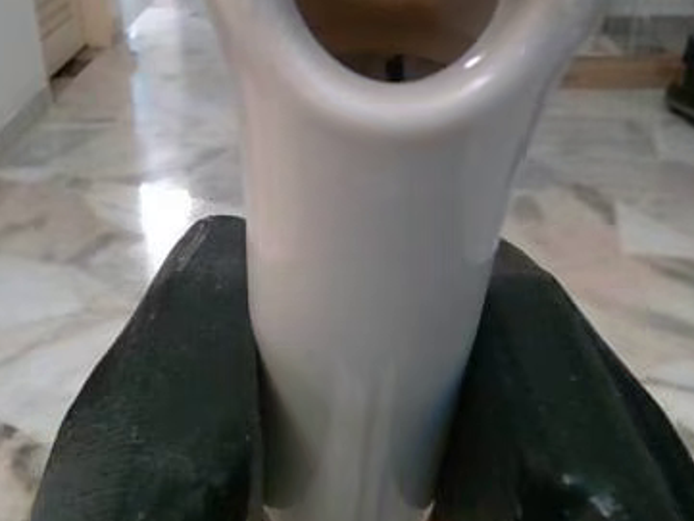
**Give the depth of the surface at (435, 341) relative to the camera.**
~6.8 centimeters.

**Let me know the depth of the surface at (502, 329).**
~7.7 centimeters.

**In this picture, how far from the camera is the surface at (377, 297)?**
~6.2 centimeters.

